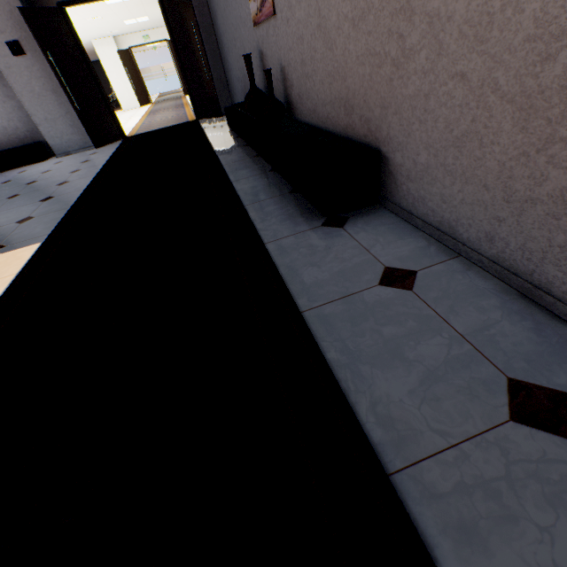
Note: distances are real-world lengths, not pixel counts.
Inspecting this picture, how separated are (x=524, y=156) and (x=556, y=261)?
0.43 meters

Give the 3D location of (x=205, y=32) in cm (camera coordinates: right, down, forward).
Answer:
(-172, -556, 628)

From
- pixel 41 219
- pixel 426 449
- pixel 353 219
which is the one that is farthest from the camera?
pixel 41 219

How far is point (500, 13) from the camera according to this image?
1.01 metres

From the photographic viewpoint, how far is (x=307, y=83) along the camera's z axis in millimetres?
2688

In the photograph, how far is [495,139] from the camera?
1.17 meters

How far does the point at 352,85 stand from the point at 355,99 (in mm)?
96

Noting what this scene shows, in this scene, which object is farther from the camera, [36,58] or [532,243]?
[36,58]

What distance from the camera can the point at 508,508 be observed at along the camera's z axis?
74 centimetres

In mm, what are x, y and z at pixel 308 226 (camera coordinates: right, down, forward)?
(185, -418, 2076)

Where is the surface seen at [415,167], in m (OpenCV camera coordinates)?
(0.78, -0.68, 1.67)

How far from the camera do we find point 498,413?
0.92 m

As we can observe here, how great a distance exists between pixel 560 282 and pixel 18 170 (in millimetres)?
9141

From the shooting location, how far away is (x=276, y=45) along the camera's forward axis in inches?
123

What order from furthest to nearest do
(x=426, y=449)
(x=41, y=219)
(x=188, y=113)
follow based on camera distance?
(x=188, y=113) > (x=41, y=219) > (x=426, y=449)

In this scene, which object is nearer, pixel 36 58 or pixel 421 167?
pixel 421 167

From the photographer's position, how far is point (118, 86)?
14969 millimetres

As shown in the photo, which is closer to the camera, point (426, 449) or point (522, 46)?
point (426, 449)

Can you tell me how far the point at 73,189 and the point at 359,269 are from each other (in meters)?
4.55

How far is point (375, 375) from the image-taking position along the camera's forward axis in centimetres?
109

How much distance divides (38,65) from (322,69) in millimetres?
6929

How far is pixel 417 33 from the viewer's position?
53.7 inches

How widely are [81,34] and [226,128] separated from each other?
11.8 m
